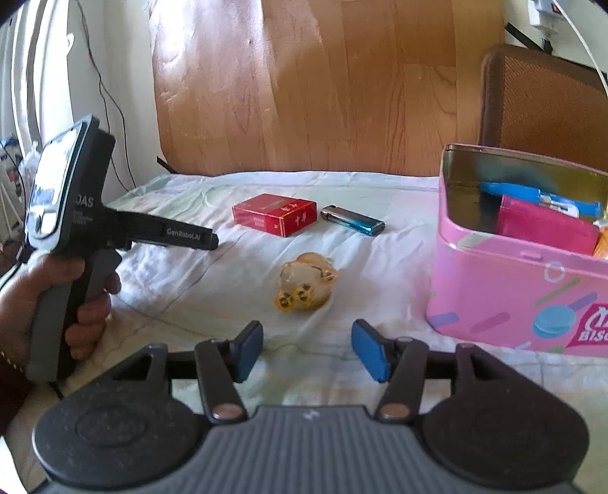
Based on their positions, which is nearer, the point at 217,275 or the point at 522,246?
the point at 522,246

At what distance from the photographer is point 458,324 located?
0.475ft

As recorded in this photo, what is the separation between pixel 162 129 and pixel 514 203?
73.8 centimetres

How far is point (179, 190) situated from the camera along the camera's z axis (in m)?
0.549

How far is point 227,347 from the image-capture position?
97 mm

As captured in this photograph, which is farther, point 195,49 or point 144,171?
point 144,171

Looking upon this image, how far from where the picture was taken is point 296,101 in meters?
0.445

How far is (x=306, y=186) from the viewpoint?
433 millimetres

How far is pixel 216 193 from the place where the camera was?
1.444 feet

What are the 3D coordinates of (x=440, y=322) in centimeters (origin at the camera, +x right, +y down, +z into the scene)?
(7.7, 3.5, 15.3)

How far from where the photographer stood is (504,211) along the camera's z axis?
19.6cm

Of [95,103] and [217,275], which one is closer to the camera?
[217,275]

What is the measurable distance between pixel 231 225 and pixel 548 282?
12.64 inches

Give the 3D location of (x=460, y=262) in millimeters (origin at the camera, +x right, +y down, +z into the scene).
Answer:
(75, 0, 128)

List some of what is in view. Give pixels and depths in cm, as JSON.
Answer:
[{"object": "small gold figurine", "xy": [307, 287], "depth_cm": 17.3}]

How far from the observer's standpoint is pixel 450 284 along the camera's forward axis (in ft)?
0.454

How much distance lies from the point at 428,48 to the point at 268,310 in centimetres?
44.2

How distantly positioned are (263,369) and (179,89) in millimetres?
646
